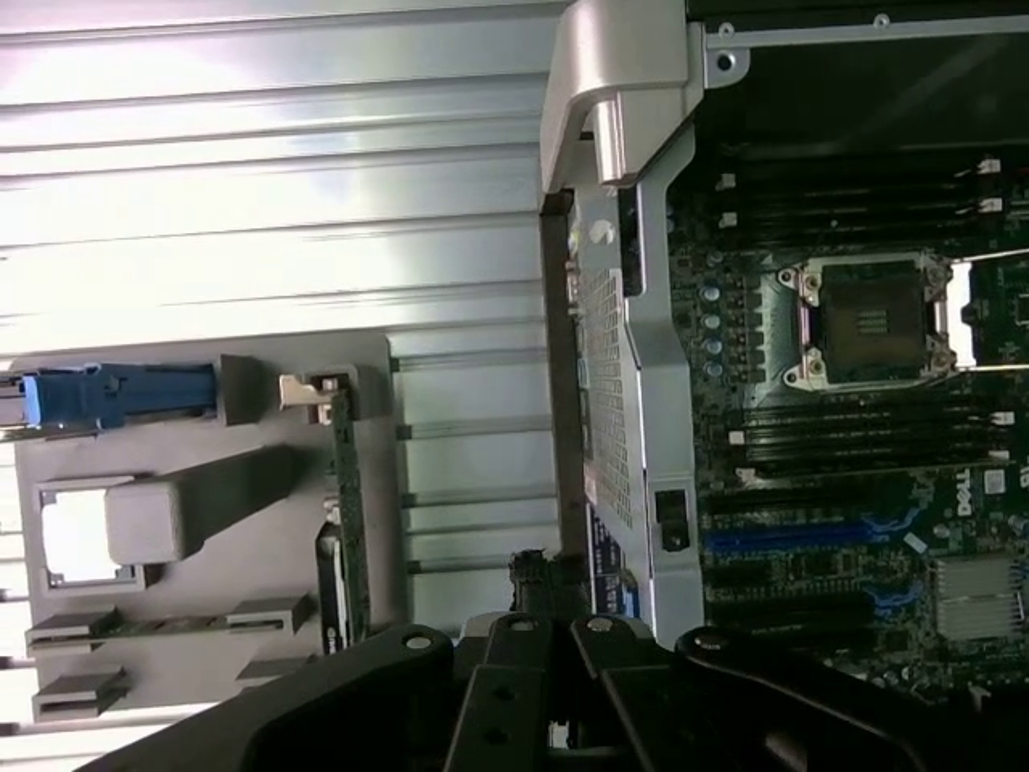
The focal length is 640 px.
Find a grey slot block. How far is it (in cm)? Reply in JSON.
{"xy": [163, 518], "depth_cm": 22.2}
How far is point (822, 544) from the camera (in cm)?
35.2
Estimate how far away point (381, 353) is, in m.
0.363
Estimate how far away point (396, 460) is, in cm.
36.4
